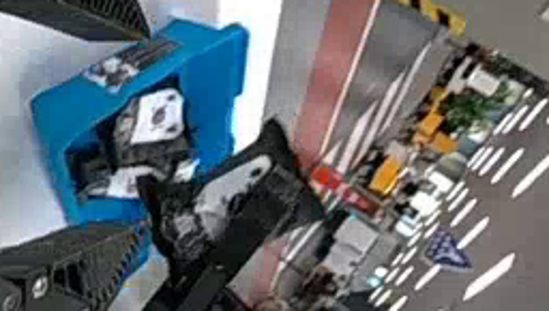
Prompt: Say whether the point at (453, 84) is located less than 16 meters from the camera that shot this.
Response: yes

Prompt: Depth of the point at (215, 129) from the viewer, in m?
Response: Estimated at 0.62 meters.

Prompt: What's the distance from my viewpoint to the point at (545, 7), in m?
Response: It's about 2.06 meters away.

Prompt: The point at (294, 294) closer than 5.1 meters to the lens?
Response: no

